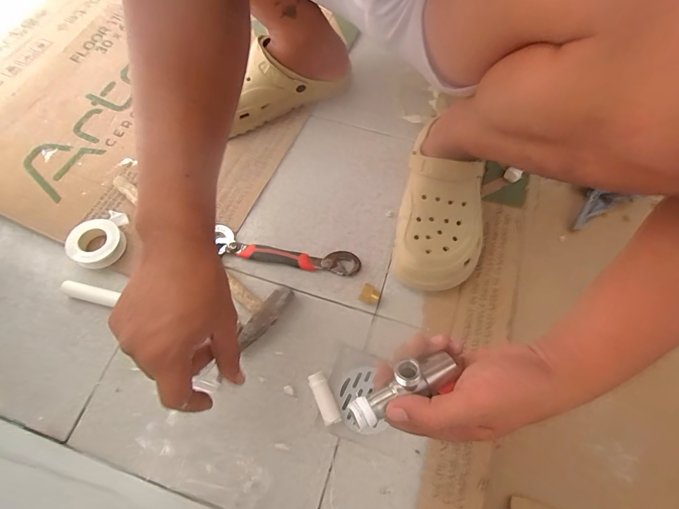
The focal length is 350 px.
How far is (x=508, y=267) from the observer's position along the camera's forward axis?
1.601 ft

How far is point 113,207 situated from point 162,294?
1.120 ft

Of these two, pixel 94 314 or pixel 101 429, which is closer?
pixel 101 429

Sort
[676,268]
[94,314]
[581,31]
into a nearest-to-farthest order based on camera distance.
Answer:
[581,31] → [676,268] → [94,314]

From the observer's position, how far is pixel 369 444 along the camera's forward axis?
41.4 cm

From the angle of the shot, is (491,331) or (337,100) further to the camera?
(337,100)

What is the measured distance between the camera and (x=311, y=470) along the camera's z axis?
402mm

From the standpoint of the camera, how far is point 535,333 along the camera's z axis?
1.605 feet

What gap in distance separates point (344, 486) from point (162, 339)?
0.28 metres

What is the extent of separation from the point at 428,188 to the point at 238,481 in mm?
414

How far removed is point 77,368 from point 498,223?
23.38 inches

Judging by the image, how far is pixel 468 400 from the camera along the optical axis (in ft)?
0.78

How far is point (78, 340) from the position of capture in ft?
1.48

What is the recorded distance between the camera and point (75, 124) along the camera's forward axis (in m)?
0.56

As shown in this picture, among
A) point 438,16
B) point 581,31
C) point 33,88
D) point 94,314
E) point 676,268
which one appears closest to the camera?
point 581,31

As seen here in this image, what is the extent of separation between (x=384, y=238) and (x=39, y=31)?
703mm

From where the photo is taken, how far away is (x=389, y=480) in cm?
39.9

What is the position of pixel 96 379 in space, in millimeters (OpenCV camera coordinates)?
(-297, 153, 433)

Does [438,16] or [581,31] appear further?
[438,16]

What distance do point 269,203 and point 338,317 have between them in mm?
205

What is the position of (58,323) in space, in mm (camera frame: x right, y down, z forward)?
(-362, 89, 456)

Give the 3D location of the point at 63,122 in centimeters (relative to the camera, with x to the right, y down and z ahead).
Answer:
(-44.4, -21.3, 56.9)

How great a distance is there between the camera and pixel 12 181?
52.5 cm
